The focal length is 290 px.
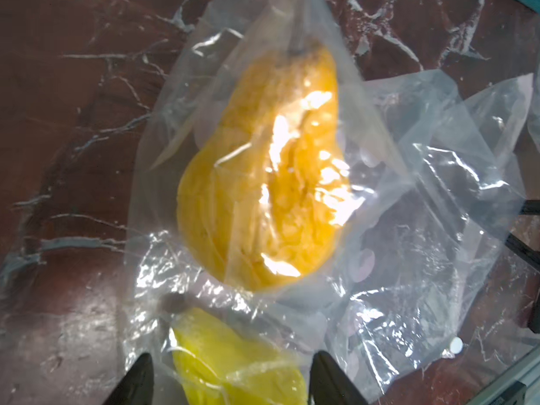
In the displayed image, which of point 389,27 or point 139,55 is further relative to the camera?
point 389,27

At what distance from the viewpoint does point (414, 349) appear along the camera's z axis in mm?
299

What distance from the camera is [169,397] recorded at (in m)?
0.149

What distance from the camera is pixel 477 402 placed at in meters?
0.419

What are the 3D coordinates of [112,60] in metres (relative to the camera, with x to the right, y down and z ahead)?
(-0.065, -0.055, 0.111)

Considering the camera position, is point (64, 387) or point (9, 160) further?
point (64, 387)

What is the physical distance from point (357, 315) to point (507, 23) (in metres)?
0.304

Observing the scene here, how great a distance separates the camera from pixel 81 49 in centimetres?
10.4

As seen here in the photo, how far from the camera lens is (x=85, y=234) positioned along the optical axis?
4.49 inches

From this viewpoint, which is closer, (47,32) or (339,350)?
(47,32)

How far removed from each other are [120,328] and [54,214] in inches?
2.27

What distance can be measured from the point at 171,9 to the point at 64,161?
0.076 metres

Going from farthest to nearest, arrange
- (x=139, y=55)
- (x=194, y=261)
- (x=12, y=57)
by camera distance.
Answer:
(x=194, y=261) → (x=139, y=55) → (x=12, y=57)

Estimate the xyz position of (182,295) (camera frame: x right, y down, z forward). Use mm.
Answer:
(-45, 44, 145)

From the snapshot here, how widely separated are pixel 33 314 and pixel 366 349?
0.775 ft

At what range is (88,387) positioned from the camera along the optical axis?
12.3cm

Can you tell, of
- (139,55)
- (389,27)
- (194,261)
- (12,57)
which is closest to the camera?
(12,57)

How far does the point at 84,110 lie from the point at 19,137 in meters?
0.025

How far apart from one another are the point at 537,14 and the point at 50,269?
0.497m

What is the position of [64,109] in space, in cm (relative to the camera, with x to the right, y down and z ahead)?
(-8.0, -3.4, 10.3)

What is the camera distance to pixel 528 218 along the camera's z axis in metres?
0.435

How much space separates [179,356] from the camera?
0.437ft

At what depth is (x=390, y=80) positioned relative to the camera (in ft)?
0.721
